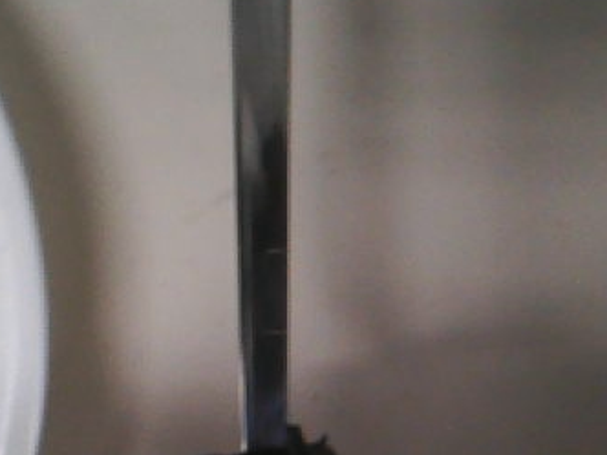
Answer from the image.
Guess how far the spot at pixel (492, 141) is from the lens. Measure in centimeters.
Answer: The depth is 15.0 cm.
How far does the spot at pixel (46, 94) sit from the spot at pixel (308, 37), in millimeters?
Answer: Around 46 mm.
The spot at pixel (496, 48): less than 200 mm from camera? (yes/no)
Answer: yes
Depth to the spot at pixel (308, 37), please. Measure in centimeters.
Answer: 15.3 cm, roughly.
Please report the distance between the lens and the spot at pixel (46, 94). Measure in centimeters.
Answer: It's roughly 15.6 cm from the lens.
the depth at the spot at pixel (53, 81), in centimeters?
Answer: The spot at pixel (53, 81) sits about 15.6 cm away.
